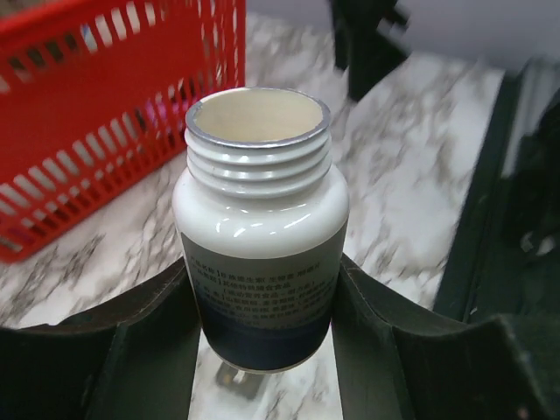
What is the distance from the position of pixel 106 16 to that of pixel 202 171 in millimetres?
297

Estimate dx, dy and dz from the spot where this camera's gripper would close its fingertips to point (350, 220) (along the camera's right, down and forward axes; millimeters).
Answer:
(89, -12, 268)

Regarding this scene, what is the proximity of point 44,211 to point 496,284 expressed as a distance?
49.7 cm

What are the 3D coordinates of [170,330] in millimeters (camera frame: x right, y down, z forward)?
(-32, 33, 97)

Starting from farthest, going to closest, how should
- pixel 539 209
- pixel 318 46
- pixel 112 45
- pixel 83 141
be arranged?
pixel 318 46 > pixel 539 209 > pixel 83 141 > pixel 112 45

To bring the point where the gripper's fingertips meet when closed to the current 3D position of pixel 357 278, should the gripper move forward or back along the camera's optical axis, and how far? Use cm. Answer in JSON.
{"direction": "back", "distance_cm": 4.3}

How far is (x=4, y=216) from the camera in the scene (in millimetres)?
345

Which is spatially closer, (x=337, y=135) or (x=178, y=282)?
(x=178, y=282)

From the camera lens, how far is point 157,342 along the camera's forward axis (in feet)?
0.29

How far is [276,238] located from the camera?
0.269 feet

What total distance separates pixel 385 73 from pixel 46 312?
45.1cm

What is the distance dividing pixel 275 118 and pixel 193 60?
361mm

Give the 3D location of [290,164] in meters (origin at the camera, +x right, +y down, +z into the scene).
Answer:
(0.002, -0.011, 0.076)

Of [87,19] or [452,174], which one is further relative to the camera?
[452,174]

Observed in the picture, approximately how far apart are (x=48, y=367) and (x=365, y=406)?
68 mm

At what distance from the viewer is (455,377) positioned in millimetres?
46

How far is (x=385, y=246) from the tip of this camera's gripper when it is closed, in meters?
0.28

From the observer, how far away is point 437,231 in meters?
0.40

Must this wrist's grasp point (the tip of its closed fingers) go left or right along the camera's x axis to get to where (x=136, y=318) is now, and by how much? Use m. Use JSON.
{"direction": "left", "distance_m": 0.026}

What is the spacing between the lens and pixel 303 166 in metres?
0.08

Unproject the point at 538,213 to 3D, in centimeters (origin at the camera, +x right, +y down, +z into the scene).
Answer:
(30.1, 0.0, 39.8)

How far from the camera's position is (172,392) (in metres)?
0.10

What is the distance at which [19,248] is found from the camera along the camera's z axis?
38.7 cm

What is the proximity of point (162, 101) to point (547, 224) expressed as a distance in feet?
1.55

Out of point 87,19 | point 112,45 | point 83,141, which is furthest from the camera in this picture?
point 83,141

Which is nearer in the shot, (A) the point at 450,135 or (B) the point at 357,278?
(B) the point at 357,278

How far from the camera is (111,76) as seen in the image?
337mm
